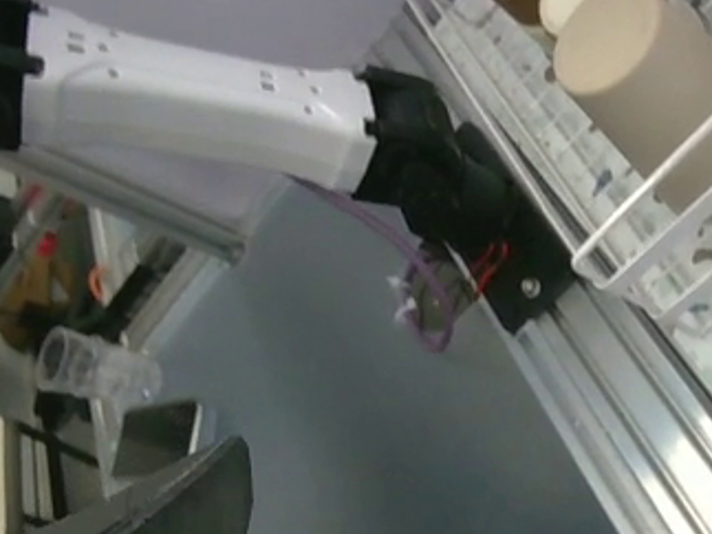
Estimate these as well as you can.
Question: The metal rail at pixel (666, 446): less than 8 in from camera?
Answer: No

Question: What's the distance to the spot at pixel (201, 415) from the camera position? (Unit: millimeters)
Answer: 848 mm

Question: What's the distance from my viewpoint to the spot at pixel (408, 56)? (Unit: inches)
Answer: 32.8 in

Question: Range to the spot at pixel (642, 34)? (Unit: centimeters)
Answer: 38.5 cm

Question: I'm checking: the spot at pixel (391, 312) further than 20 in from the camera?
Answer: Yes

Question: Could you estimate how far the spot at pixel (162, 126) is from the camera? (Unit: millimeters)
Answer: 523 mm

